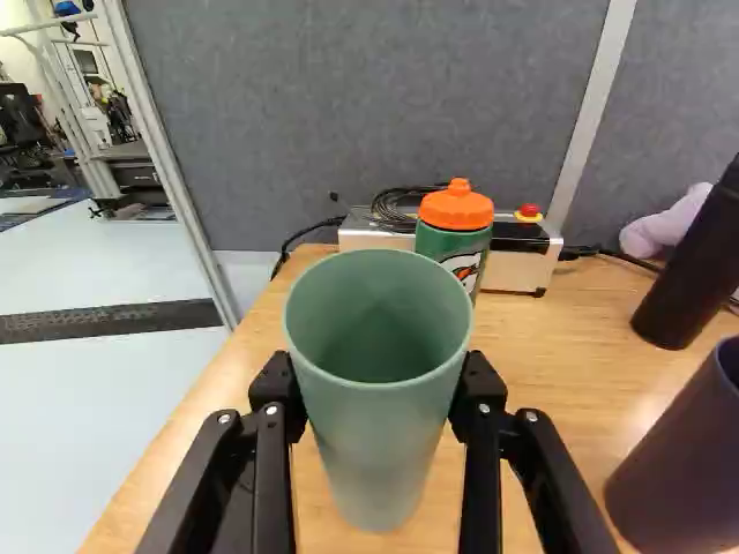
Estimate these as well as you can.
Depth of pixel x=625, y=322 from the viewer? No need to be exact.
41 cm
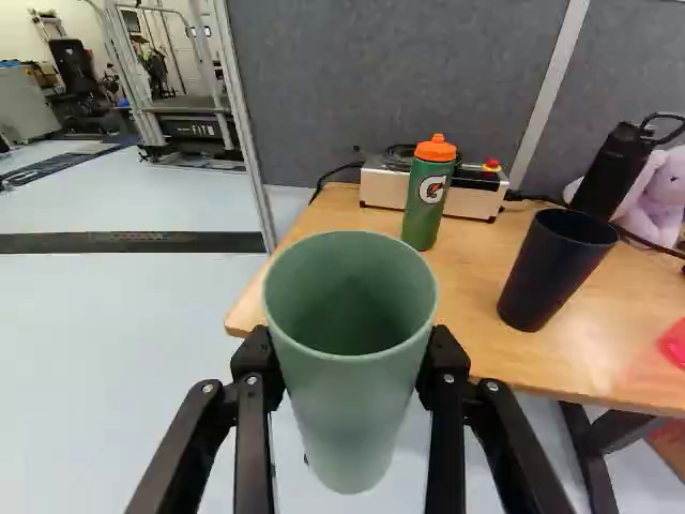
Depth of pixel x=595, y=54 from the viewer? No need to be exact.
55 cm
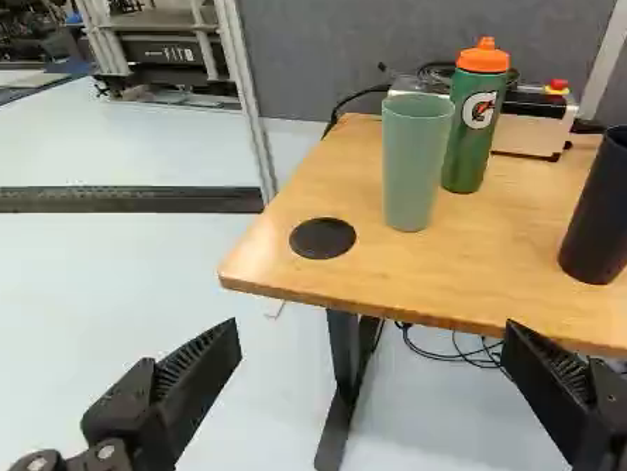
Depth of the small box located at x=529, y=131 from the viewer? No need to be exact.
58 cm
